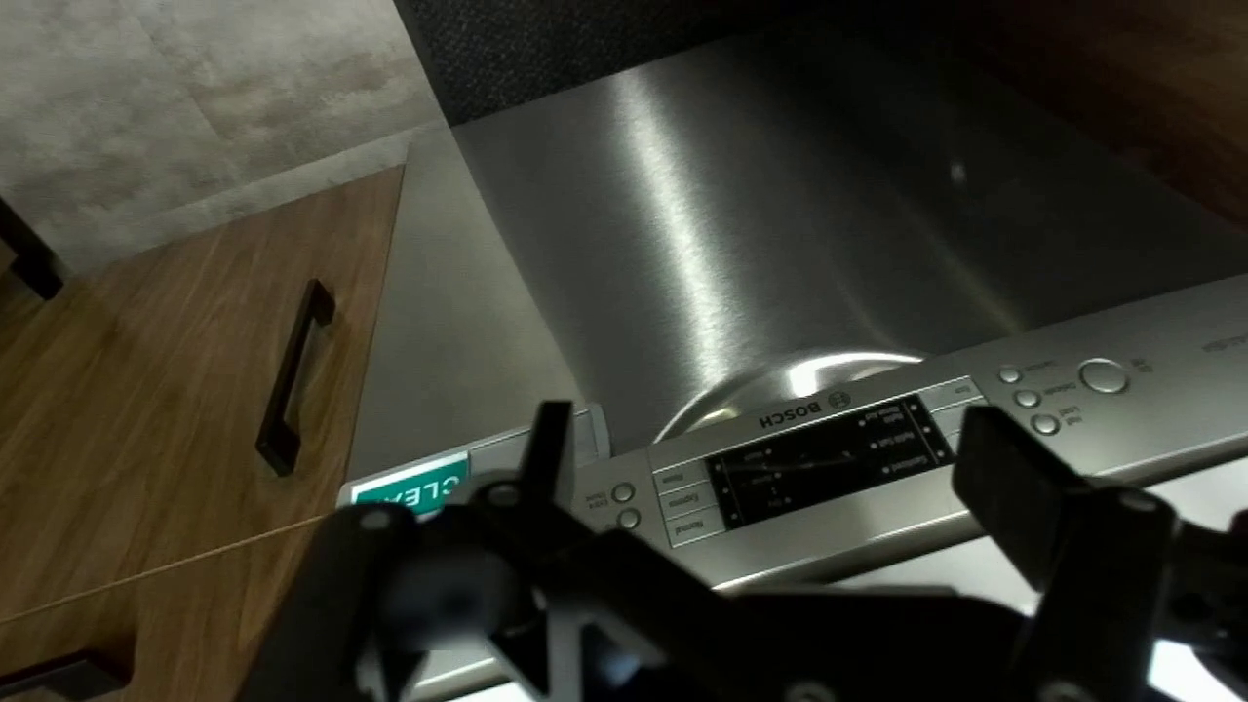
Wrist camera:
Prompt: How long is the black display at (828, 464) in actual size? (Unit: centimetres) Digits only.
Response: 12.0

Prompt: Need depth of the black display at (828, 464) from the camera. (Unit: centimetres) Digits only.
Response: 37.5

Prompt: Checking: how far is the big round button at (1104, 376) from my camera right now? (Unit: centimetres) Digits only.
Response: 37.4

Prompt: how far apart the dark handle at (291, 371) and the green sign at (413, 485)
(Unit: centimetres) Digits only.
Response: 19.9

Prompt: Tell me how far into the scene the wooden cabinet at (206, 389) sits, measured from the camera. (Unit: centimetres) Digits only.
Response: 64.4

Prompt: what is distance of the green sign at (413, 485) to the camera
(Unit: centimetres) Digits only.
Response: 44.8

